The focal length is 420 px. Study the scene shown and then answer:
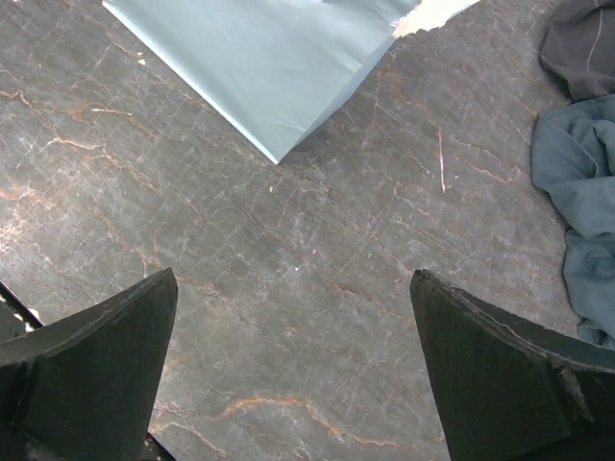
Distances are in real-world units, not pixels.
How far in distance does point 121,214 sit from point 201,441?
0.701ft

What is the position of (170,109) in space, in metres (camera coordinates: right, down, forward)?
(-0.124, -0.109, 0.373)

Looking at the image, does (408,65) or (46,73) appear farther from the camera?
(408,65)

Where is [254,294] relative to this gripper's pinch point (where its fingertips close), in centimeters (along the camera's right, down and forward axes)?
(-4.5, 4.2, 23.7)

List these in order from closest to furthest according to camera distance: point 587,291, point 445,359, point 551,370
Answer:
point 551,370 < point 445,359 < point 587,291

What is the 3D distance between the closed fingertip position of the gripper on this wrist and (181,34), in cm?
22.3

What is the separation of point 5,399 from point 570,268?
21.16 inches

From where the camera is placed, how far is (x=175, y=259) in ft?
1.208

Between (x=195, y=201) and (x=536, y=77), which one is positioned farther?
(x=536, y=77)

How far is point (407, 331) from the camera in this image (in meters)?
0.427

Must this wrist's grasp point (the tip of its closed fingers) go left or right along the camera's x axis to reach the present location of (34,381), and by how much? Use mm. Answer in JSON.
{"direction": "left", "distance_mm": 40}

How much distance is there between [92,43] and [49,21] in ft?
0.124

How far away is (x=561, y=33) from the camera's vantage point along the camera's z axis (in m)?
0.487

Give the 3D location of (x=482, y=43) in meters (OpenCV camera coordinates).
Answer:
(0.197, -0.210, 0.468)

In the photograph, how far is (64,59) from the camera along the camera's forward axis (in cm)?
35.1

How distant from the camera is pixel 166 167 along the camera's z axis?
0.370 metres

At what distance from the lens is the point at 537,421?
0.073m

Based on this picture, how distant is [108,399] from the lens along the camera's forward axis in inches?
3.68

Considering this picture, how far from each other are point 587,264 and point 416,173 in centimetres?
22.3

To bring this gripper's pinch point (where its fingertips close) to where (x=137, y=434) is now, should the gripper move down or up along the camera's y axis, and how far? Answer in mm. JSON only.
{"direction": "down", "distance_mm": 39}

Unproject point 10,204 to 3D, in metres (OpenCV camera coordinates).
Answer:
(-0.246, -0.022, 0.335)

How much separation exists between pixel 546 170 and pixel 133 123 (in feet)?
1.428

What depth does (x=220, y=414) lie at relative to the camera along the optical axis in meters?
0.373

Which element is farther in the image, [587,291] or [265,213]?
[587,291]

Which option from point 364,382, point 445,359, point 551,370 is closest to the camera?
point 551,370

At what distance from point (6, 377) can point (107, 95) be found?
13.99 inches

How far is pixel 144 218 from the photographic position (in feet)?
1.190
